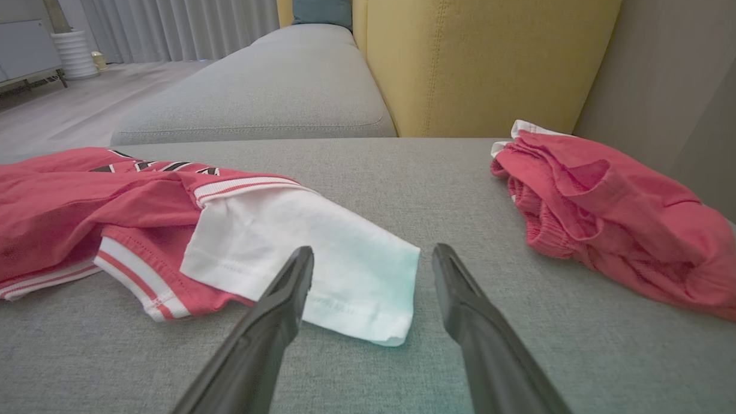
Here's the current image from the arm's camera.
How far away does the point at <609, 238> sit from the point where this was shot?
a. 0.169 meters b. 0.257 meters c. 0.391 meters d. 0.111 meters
a. 0.169 meters

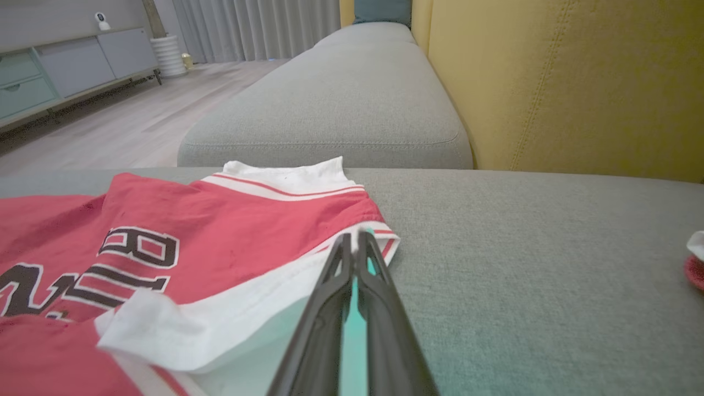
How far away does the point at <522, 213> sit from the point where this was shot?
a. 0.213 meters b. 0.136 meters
a. 0.213 meters

